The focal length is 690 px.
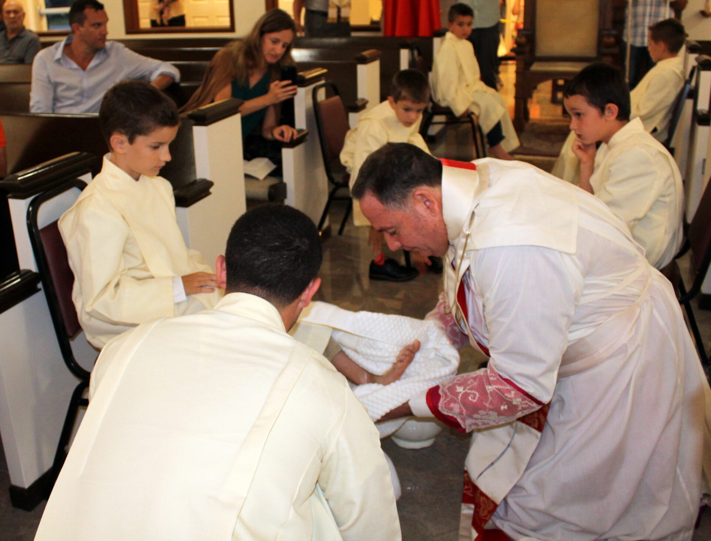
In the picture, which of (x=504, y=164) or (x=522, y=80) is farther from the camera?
(x=522, y=80)

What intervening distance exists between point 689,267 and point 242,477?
11.0 ft

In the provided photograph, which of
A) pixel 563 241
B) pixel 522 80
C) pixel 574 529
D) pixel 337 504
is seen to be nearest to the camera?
pixel 337 504

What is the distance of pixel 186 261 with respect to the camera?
7.36ft

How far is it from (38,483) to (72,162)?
95 centimetres

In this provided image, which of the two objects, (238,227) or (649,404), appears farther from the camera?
(649,404)

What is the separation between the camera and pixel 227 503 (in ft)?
3.01

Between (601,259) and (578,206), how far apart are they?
0.43ft

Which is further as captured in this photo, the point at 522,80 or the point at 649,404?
the point at 522,80

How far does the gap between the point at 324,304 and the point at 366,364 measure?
0.72ft

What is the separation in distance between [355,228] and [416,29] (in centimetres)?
389

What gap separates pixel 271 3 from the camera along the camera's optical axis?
27.1 ft

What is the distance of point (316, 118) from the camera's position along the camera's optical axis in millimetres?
3781

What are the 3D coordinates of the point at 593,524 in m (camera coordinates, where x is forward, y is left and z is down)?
(1.71, -0.59, 0.63)

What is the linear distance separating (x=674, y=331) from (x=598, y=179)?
1.03 metres

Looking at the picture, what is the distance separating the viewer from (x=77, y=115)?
3162 mm

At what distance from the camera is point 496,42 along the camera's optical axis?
6.74m

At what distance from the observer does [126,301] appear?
194 cm

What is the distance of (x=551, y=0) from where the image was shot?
658 centimetres

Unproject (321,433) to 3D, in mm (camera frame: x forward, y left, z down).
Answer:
(1011, 49, 239)

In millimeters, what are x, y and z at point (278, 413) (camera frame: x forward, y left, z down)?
(968, 108, 200)

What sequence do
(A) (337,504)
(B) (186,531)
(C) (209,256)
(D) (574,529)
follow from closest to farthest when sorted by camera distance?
1. (B) (186,531)
2. (A) (337,504)
3. (D) (574,529)
4. (C) (209,256)

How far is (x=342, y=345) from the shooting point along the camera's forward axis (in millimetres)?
2074
